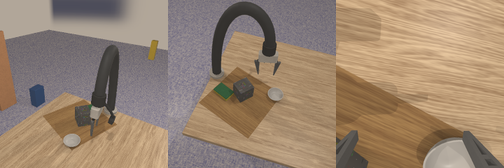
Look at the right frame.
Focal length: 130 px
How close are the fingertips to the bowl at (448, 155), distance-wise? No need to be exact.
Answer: Looks like 14cm.
